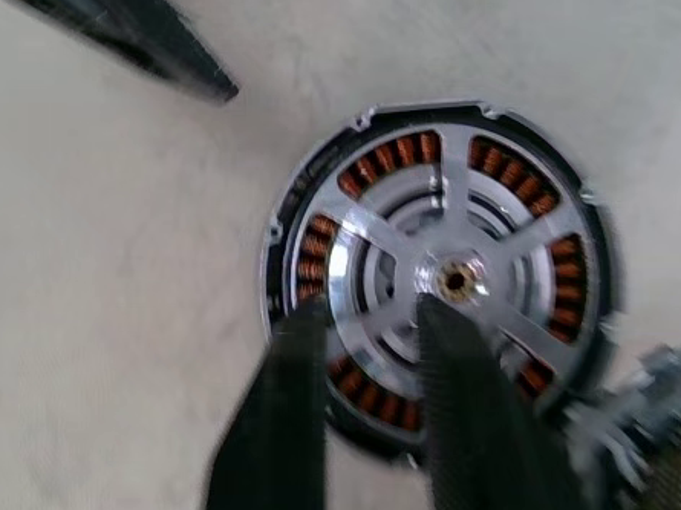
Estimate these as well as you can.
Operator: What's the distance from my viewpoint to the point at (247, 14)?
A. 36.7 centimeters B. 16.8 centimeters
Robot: B. 16.8 centimeters
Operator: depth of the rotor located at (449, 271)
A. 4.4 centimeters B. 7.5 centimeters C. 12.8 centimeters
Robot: C. 12.8 centimeters
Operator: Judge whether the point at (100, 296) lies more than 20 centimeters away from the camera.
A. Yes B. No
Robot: B. No
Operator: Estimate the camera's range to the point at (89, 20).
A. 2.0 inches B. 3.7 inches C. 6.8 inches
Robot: B. 3.7 inches
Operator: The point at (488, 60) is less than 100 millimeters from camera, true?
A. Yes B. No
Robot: B. No
